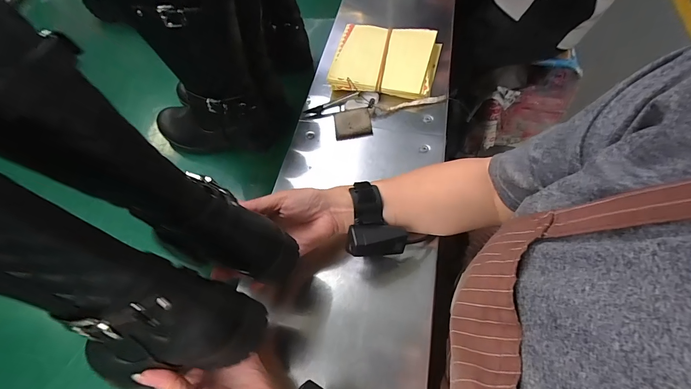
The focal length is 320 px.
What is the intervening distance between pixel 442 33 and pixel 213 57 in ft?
2.774

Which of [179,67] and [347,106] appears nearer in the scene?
[179,67]

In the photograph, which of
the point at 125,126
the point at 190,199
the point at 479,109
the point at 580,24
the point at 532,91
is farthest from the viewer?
the point at 479,109

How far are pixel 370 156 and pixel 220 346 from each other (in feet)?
1.085

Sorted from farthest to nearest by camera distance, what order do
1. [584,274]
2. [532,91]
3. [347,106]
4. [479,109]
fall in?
1. [479,109]
2. [532,91]
3. [347,106]
4. [584,274]

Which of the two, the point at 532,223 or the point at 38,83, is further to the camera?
the point at 532,223

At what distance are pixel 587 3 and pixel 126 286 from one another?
46.43 inches

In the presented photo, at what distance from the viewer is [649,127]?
8.14 inches

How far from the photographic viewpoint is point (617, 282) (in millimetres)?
180

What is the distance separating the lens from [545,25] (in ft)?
3.031

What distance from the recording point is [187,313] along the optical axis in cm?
24.2

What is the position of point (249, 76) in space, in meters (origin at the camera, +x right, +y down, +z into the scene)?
(-0.132, -0.162, 0.446)

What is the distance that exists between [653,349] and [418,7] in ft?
3.309

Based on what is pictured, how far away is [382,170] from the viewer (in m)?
0.495

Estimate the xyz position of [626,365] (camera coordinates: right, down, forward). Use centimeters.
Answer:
(13.9, 8.4, 16.0)

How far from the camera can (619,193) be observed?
205 millimetres

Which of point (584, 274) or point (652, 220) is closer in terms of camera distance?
point (652, 220)

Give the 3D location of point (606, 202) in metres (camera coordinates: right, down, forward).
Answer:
(0.169, 0.005, 0.210)

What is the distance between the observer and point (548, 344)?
20.7cm

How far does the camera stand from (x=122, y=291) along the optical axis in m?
0.220

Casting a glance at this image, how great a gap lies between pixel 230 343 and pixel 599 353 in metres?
0.255

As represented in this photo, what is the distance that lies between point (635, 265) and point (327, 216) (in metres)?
0.275

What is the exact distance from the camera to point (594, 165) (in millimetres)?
227
